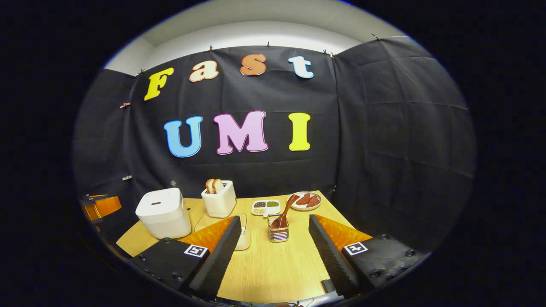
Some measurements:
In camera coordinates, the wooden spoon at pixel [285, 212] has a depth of 19.1 inches.
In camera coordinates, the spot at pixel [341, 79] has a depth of 36.5 inches.
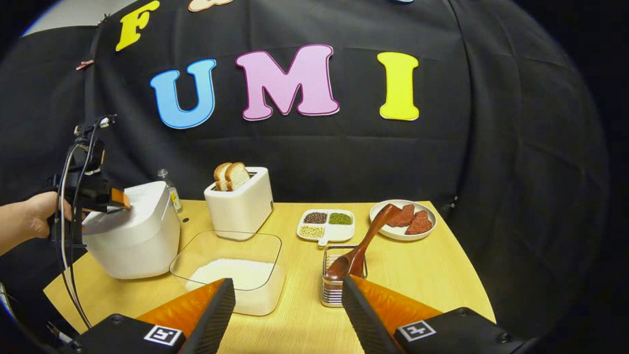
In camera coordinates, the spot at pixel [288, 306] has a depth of 13.4 inches.
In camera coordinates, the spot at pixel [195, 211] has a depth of 28.3 inches.
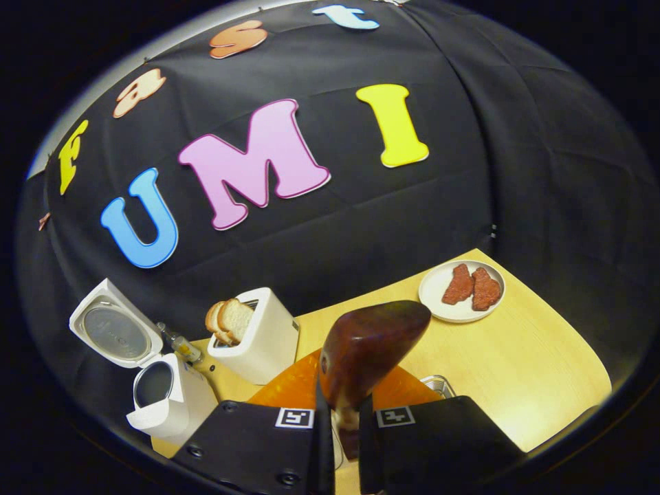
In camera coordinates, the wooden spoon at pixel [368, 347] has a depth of 2.1 inches.
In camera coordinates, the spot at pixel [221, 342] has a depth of 14.4 inches.
